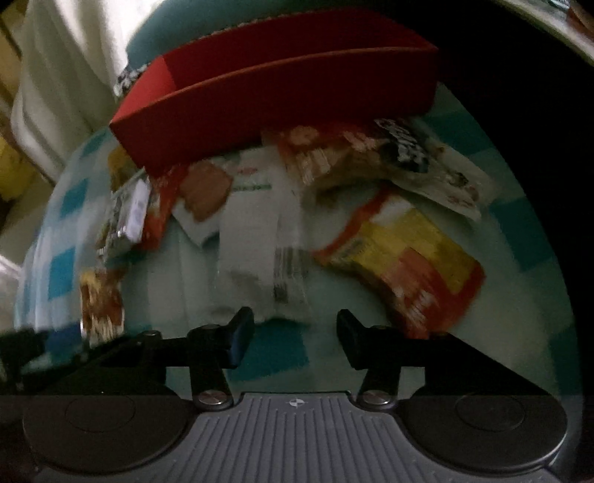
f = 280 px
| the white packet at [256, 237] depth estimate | 16.8 centimeters |
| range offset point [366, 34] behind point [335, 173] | 9.0 centimeters |
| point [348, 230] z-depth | 16.8 centimeters |
